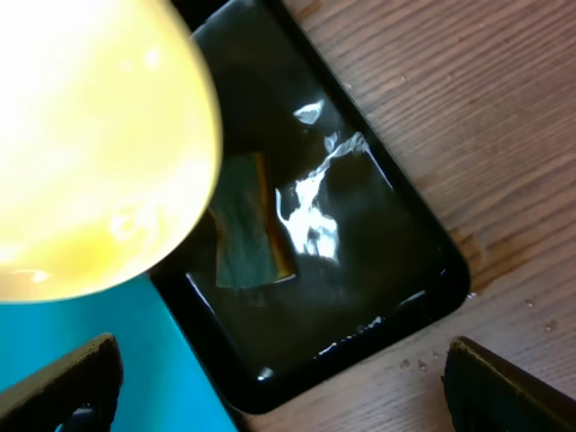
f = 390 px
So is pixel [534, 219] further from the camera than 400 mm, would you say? No.
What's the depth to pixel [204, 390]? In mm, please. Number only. 317
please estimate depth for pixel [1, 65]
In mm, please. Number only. 151
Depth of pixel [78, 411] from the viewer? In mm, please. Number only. 77
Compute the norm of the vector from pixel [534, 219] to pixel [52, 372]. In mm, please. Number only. 275
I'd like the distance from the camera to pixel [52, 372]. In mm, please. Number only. 71
